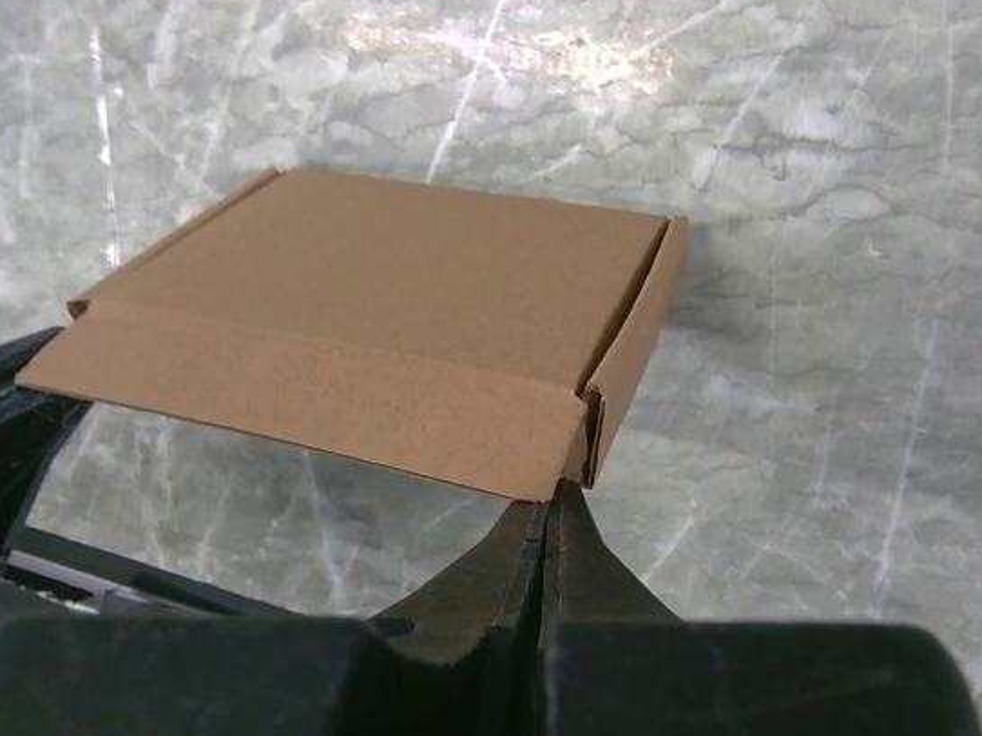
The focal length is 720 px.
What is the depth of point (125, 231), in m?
0.26
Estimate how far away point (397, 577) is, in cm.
27.3
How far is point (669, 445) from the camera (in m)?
0.23
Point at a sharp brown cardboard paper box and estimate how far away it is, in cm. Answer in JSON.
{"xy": [441, 332], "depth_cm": 15.2}
